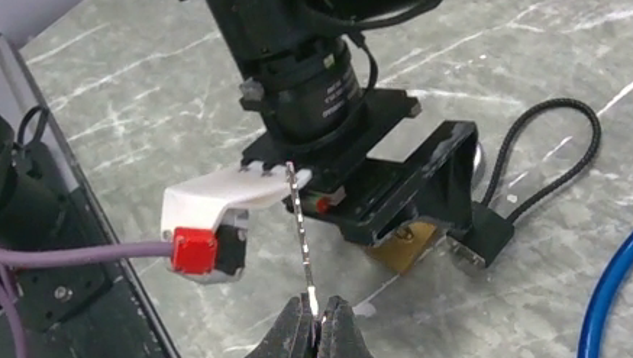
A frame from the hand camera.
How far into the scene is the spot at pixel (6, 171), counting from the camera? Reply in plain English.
Along the camera's viewing axis, the spot at pixel (6, 171) is 0.490 m out.

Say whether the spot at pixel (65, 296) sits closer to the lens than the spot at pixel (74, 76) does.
Yes.

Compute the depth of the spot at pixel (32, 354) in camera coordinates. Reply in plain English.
The camera sees the spot at pixel (32, 354) at a depth of 0.498 m.

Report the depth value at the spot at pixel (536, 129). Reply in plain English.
Seen from the camera, the spot at pixel (536, 129) lies at a depth of 0.448 m.

